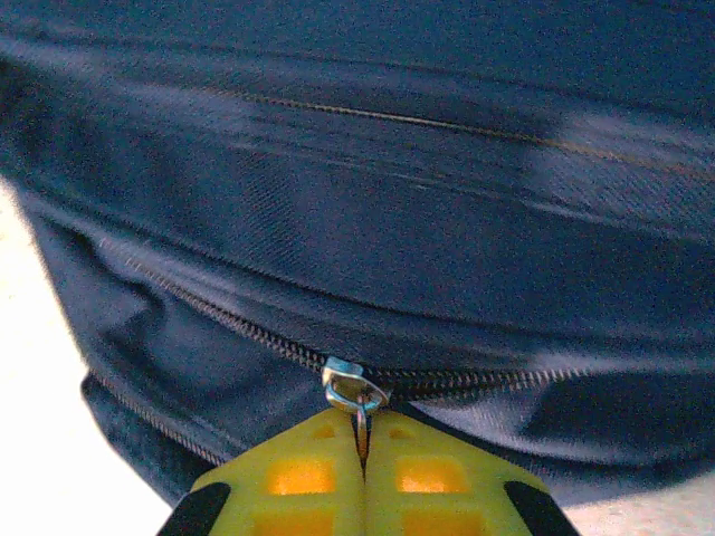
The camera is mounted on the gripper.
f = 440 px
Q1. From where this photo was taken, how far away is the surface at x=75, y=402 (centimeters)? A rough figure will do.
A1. 21

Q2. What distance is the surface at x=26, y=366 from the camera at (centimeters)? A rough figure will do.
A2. 22

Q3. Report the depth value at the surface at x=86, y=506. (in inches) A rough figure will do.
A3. 8

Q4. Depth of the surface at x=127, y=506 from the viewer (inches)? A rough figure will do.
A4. 8

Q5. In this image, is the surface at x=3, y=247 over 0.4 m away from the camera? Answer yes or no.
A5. no

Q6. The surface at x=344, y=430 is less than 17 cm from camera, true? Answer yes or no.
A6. yes

